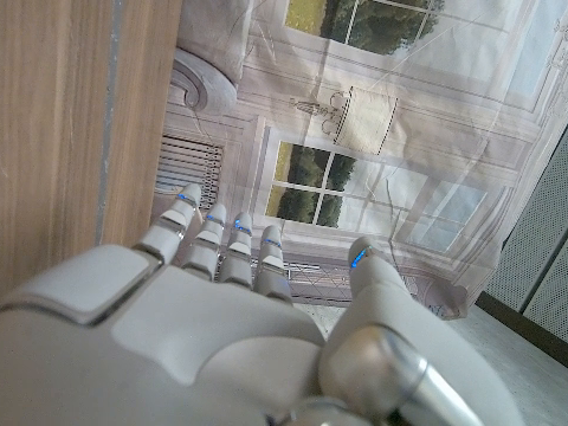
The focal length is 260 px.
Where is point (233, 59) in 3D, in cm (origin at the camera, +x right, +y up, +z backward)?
(-10.0, 27.5, -51.4)

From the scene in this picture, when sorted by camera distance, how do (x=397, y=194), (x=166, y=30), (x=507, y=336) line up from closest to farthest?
(x=166, y=30) → (x=397, y=194) → (x=507, y=336)

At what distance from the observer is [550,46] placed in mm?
595

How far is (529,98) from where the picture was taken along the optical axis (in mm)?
616

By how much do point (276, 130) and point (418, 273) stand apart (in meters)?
0.548

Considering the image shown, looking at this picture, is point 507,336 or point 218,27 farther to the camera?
point 507,336

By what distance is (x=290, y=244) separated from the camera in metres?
0.659

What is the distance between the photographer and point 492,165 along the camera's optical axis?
644 millimetres

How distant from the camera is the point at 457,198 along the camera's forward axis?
67.4cm

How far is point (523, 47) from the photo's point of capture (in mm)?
573

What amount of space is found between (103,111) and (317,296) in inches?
23.91

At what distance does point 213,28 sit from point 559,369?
5.084ft

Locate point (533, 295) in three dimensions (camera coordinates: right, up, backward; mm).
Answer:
(1078, -337, -1273)

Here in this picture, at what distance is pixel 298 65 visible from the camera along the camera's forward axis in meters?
0.535

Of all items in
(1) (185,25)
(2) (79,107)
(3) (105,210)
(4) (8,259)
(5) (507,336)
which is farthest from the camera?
(5) (507,336)

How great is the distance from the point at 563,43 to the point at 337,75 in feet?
1.493

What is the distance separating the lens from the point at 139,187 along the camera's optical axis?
1.340 feet

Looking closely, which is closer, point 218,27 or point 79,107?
point 79,107

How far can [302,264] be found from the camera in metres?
0.677

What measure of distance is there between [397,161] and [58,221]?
63.7cm

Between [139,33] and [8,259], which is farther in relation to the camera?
[139,33]

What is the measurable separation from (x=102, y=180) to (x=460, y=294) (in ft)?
3.008

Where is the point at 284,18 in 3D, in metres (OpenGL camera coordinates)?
(-0.002, 0.335, -0.506)
